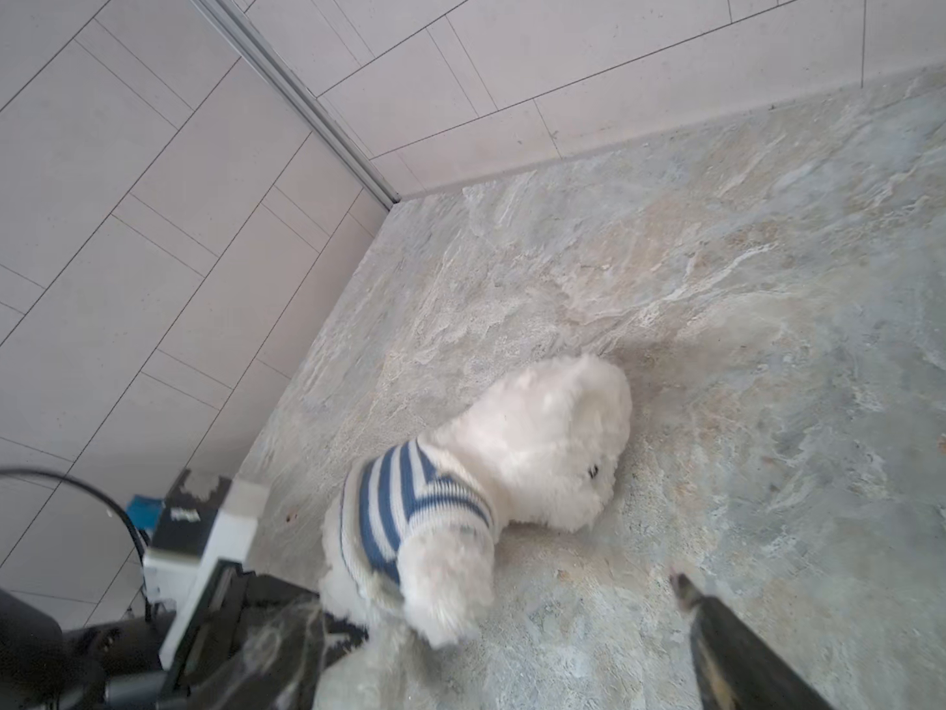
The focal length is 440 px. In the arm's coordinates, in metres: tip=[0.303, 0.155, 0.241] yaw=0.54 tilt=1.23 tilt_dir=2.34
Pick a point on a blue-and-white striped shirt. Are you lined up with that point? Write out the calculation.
Blue-and-white striped shirt: pixel (397, 499)
Going straight down, the gripper lands at: (712, 705)
Offset right in the image ~ -0.127 m
Offset up in the image ~ 0.094 m
Image right, in the arm's axes = (cos(yaw), sin(yaw)) = (cos(0.54), sin(0.54)) = (0.858, 0.514)
Image up, in the arm's axes = (-sin(yaw), cos(yaw)) = (-0.514, 0.858)
Move = offset right * image right + offset up * image up = -0.127 * (0.858, 0.514) + 0.094 * (-0.514, 0.858) = (-0.157, 0.015) m
Target = tip + move = (0.303, 0.155) + (-0.157, 0.015) = (0.146, 0.170) m
Length of the move = sqrt((-0.157)**2 + 0.015**2) = 0.158 m
Lined up (within 0.02 m)? 0.158 >= 0.02, so no
